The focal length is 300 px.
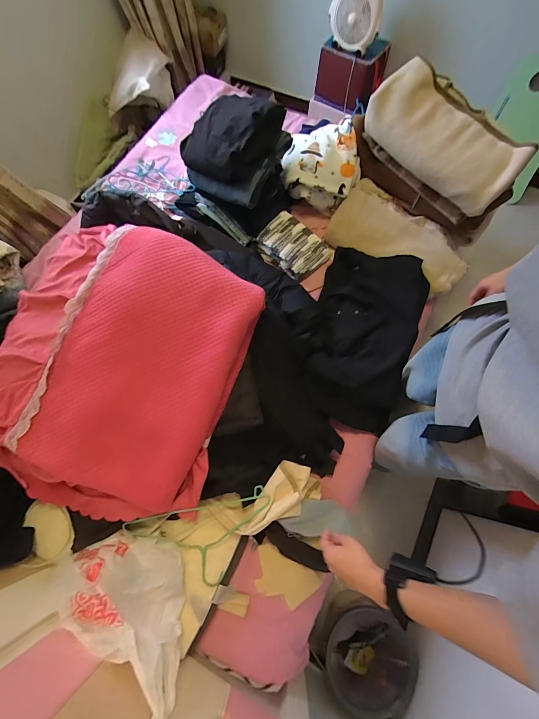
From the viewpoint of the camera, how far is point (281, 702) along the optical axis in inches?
30.17

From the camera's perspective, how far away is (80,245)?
2.887 ft

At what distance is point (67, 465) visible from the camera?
0.71 metres

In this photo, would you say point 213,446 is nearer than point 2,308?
Yes

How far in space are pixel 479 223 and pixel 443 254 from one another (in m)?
0.19

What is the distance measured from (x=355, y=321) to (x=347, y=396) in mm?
255

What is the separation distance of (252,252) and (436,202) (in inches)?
27.16

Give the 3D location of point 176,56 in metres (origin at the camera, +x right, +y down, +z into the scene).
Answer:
(-0.556, -1.811, 1.821)

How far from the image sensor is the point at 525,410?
325 mm

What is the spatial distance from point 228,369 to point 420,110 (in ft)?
3.62

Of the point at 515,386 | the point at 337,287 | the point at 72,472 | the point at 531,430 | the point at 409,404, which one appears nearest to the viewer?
the point at 531,430

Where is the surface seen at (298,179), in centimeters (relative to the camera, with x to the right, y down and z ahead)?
(11.1, -67.7, 114.3)

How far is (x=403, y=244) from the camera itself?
111.9 centimetres

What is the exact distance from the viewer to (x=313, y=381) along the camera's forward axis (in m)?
0.94

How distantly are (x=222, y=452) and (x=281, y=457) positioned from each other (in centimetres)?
16.9

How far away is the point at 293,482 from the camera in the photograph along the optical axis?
82.3cm

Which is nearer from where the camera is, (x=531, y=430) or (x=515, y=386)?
(x=531, y=430)

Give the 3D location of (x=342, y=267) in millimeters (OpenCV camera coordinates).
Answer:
(273, -348, 1140)

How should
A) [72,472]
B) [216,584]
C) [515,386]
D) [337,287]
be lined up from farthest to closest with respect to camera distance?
[337,287], [216,584], [72,472], [515,386]

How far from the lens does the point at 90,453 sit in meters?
0.71

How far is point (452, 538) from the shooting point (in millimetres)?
994

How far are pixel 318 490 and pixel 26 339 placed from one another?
2.985 feet

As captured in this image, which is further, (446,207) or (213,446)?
(446,207)
